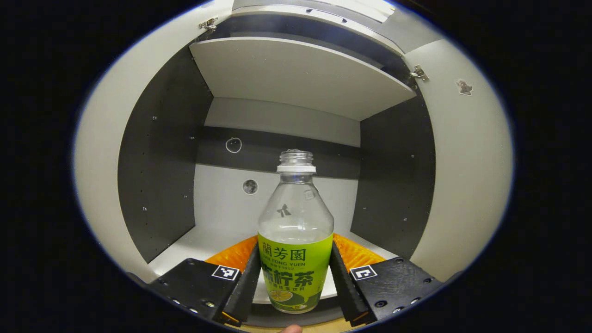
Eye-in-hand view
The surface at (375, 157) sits 36.0 centimetres from the camera.
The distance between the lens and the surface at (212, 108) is 32.6 centimetres.
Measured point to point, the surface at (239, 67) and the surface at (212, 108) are 16.4 centimetres apart.
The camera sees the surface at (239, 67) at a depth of 21.6 centimetres.
